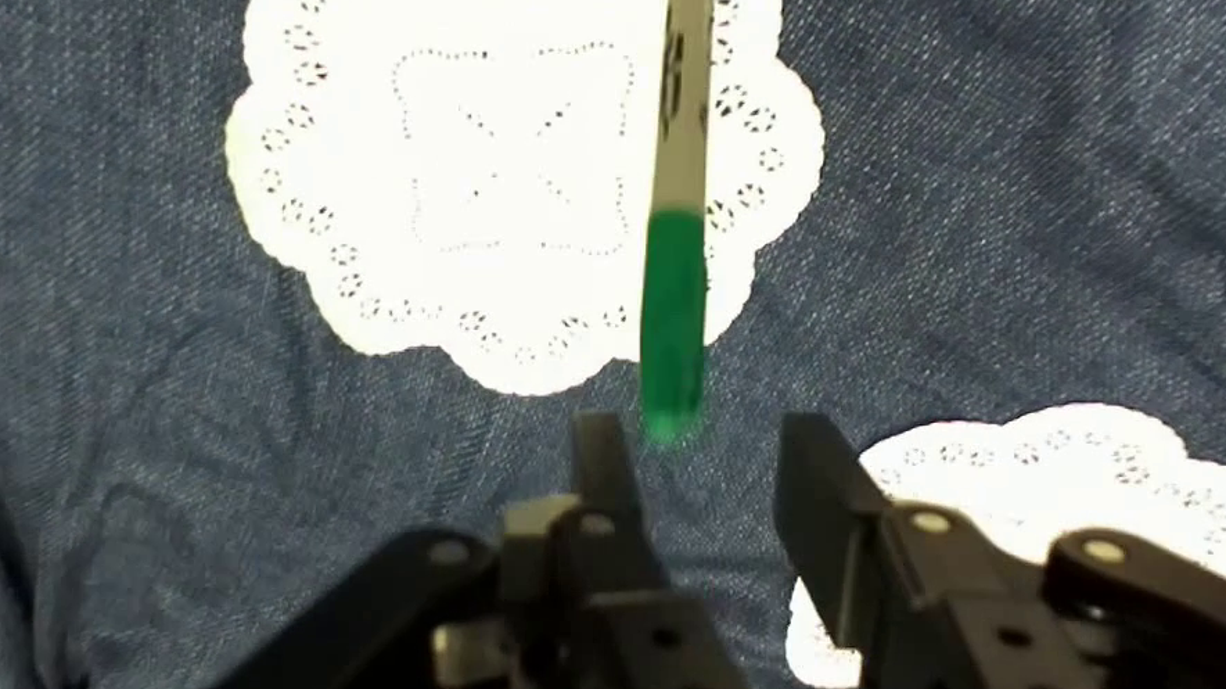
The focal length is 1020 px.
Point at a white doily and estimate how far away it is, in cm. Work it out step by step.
Location: (506, 144)
Opposite edges: (225, 131), (823, 131)
Span in the image = 823 - 225 = 598 px
Actual span ≈ 25.7 cm
Depth = focal length * actual span / span in the image = 1020 * 25.7 / 598 = 43.8 cm
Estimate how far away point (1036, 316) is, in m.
0.454
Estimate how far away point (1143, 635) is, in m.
0.112
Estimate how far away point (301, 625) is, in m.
0.106
